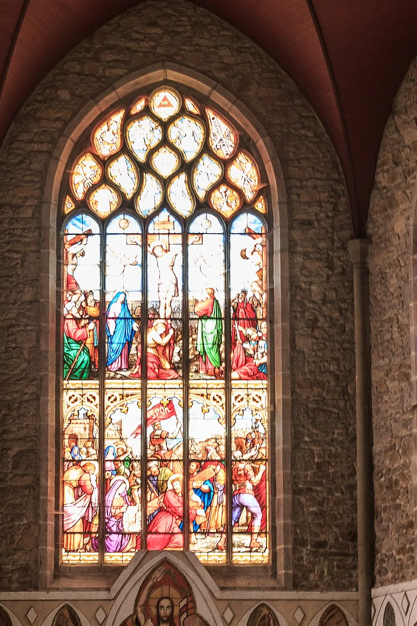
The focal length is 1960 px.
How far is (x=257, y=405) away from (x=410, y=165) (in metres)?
2.94

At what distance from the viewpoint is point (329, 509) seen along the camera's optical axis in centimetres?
1993

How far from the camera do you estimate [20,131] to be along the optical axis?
20.8 m

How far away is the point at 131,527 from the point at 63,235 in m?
3.20

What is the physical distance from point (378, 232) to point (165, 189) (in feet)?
7.80

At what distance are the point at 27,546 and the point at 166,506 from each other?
5.02ft

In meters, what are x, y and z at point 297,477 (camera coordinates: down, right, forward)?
(1.67, 0.91, 19.99)

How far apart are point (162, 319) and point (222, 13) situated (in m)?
3.40

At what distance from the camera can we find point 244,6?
2087 centimetres

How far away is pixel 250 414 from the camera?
2044 centimetres

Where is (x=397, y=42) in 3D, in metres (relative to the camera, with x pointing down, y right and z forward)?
(-2.76, 1.94, 20.19)

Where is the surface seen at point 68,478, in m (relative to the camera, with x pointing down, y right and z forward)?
(1.70, -1.44, 20.20)

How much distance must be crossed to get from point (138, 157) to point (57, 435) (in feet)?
10.5

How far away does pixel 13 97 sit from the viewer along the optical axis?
20.7 meters

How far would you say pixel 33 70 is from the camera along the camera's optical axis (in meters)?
20.8

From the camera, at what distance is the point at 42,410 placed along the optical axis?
2001cm

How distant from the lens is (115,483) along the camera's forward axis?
66.4 ft

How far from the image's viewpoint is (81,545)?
20.0 meters
